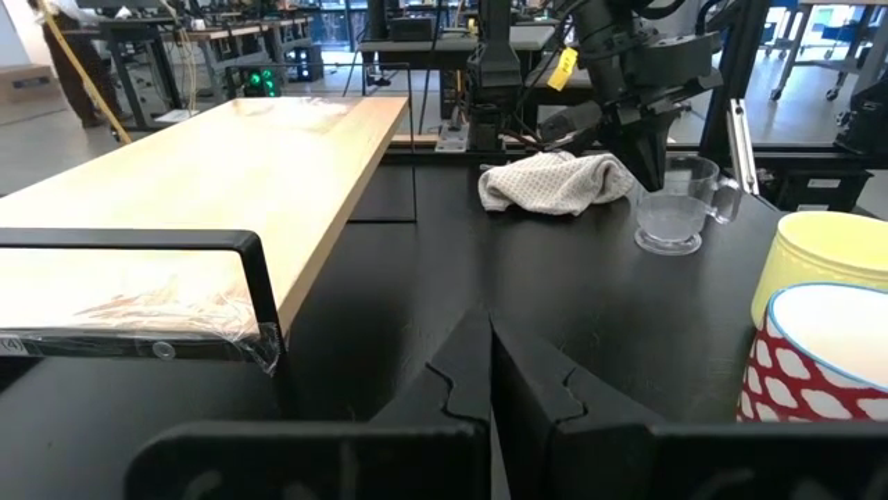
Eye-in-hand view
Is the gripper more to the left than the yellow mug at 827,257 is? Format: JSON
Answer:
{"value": true}
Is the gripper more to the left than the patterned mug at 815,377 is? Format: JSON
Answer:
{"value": true}
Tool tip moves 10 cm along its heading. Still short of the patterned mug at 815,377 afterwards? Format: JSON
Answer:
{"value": false}
